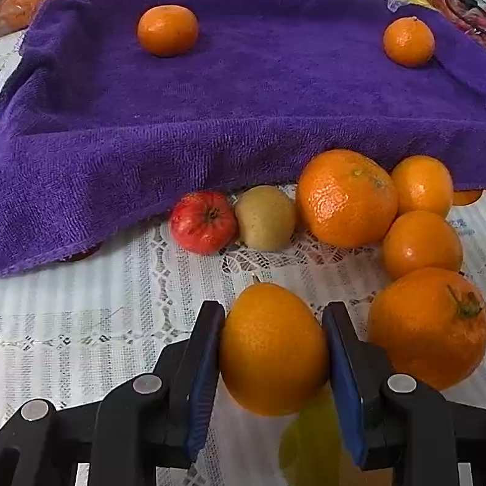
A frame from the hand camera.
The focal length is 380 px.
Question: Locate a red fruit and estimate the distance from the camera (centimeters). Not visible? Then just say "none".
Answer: x=204, y=221, 13.6 centimetres

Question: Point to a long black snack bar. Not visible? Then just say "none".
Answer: none

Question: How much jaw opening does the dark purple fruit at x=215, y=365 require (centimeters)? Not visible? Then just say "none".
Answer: none

